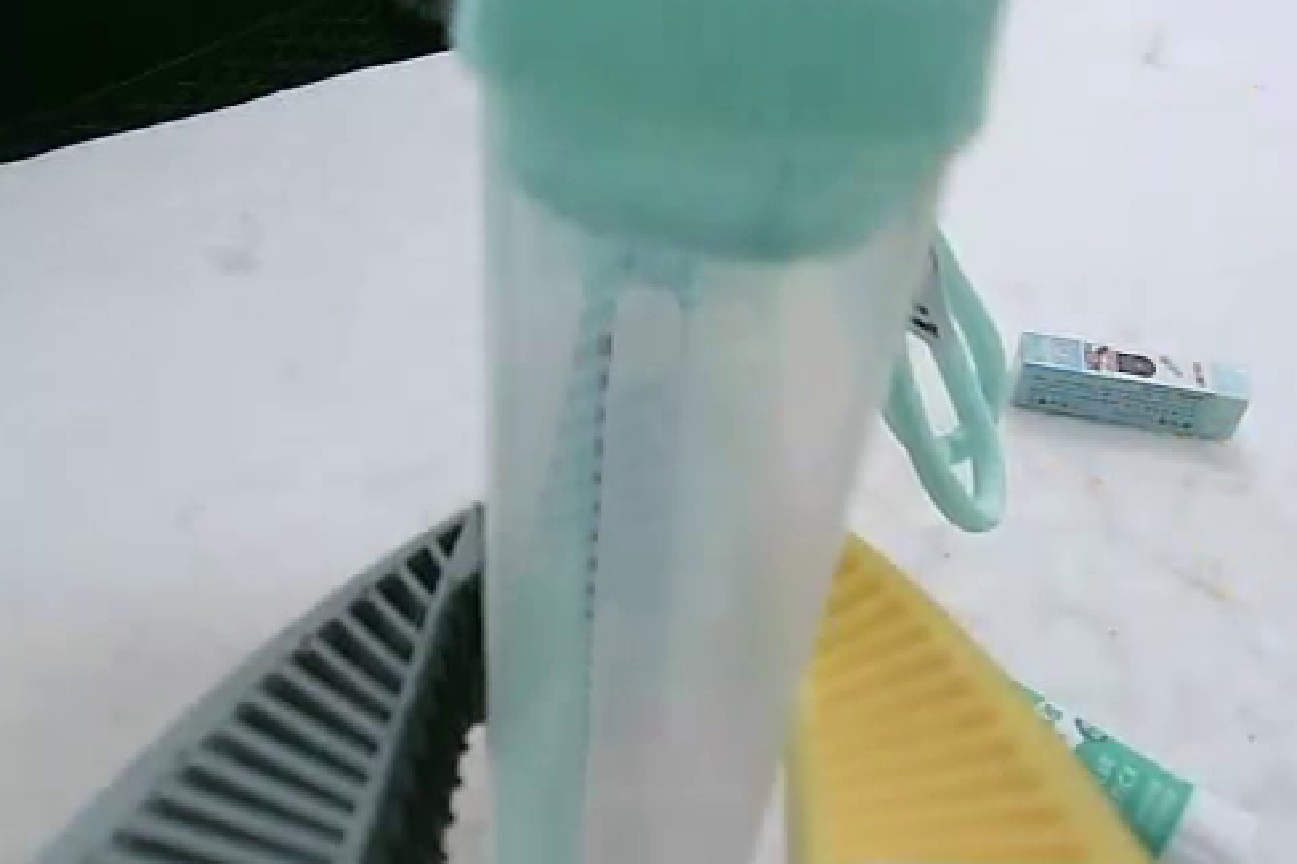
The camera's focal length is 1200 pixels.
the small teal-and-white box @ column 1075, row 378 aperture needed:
0.7 in
